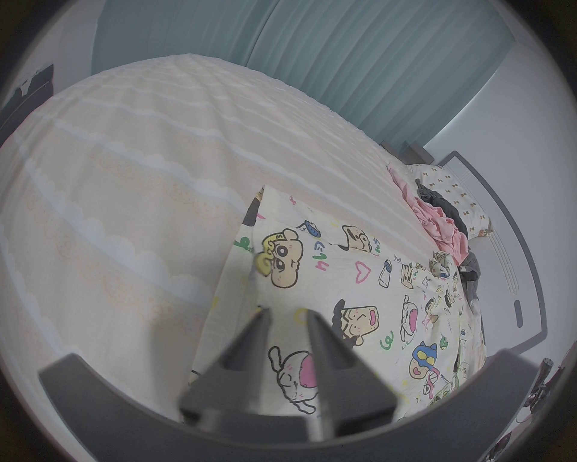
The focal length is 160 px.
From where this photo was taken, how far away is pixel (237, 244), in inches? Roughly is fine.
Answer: 4 in.
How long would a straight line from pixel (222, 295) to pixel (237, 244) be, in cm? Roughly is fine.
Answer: 4 cm.
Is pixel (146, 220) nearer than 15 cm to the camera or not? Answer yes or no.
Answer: Yes.
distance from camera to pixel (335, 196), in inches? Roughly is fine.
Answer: 8 in.
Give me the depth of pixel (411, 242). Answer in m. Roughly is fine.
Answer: 0.27 m.
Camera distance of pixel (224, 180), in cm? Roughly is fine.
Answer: 13 cm.
